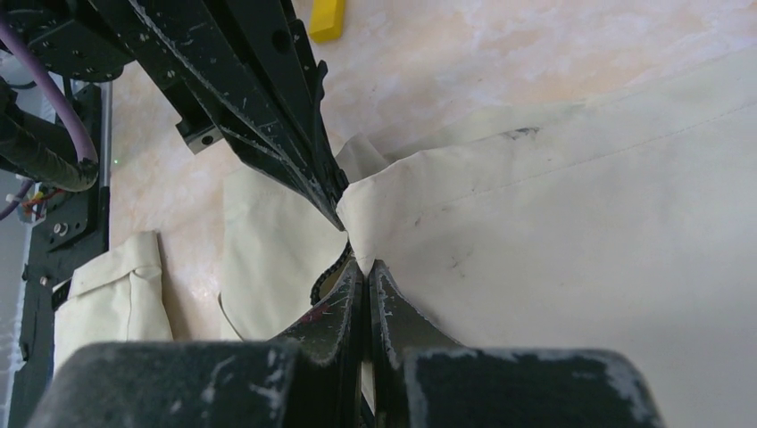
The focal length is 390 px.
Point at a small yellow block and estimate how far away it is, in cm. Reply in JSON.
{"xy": [328, 18], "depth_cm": 31.3}
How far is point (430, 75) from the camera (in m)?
0.272
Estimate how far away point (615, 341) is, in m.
0.173
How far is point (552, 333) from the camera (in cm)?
18.5
